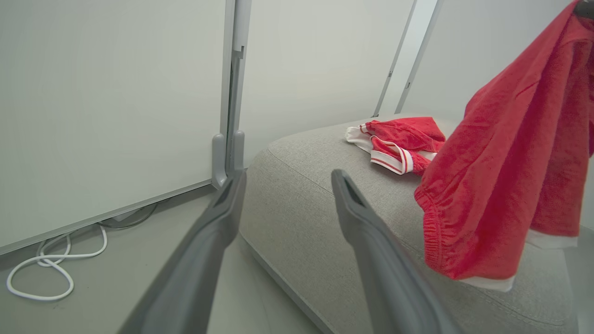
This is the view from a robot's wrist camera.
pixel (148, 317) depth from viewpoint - 5 cm
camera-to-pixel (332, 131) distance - 57 cm
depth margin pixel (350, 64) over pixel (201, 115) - 41 cm
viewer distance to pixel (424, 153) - 43 cm
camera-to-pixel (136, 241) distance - 60 cm
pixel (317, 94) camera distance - 99 cm
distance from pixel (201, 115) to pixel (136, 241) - 39 cm
